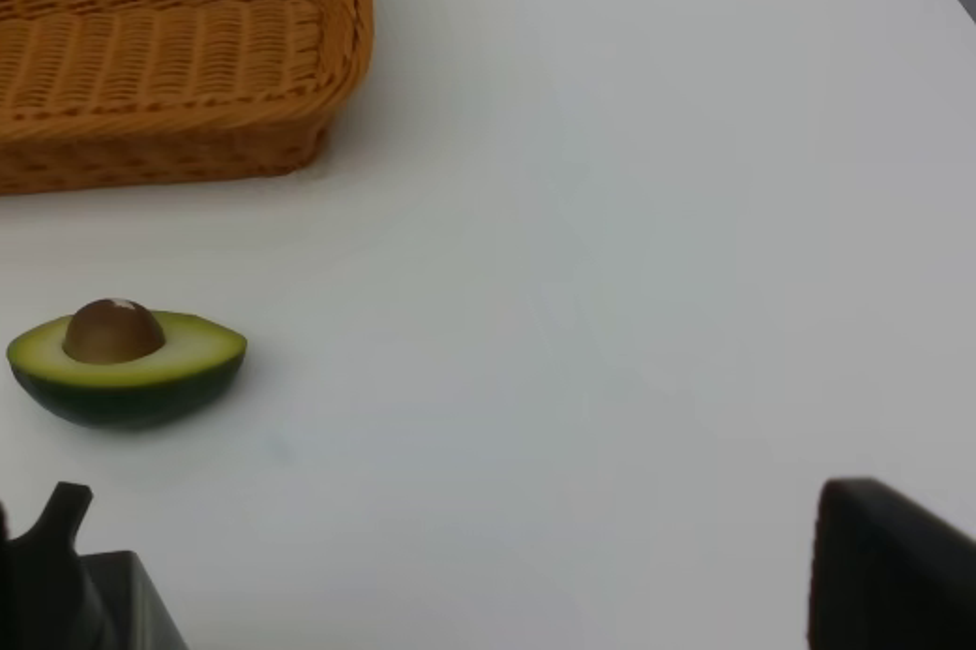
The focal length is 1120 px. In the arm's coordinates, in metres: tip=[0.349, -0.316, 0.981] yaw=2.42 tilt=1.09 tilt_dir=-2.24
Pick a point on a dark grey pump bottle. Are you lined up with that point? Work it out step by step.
Dark grey pump bottle: at (107, 628)
Spot straight below the gripper: below the image
Offset right in the image ≈ -0.087 m
Offset up in the image ≈ 0.059 m
Image right, in the arm's axes = (cos(yaw), sin(yaw)) = (cos(2.42), sin(2.42)) = (-0.751, 0.661)
Image up, in the arm's axes = (-sin(yaw), cos(yaw)) = (-0.661, -0.751)
Move = offset right * image right + offset up * image up = -0.087 * (-0.751, 0.661) + 0.059 * (-0.661, -0.751) = (0.026, -0.102) m
New position = tip + move = (0.349, -0.316) + (0.026, -0.102) = (0.375, -0.418) m
Distance to move = sqrt(0.026^2 + (-0.102)^2) = 0.105 m
Lined up (within 0.02 m)? 0.105 >= 0.02, so no
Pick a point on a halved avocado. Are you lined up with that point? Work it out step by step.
Halved avocado: at (132, 369)
Spot straight below the gripper: below the image
Offset right in the image ≈ -0.118 m
Offset up in the image ≈ 0.190 m
Image right, in the arm's axes = (cos(yaw), sin(yaw)) = (cos(2.42), sin(2.42)) = (-0.751, 0.661)
Image up, in the arm's axes = (-sin(yaw), cos(yaw)) = (-0.661, -0.751)
Move = offset right * image right + offset up * image up = -0.118 * (-0.751, 0.661) + 0.190 * (-0.661, -0.751) = (-0.037, -0.221) m
New position = tip + move = (0.349, -0.316) + (-0.037, -0.221) = (0.312, -0.537) m
Distance to move = sqrt((-0.037)^2 + (-0.221)^2) = 0.224 m
Lined up (within 0.02 m)? 0.224 >= 0.02, so no
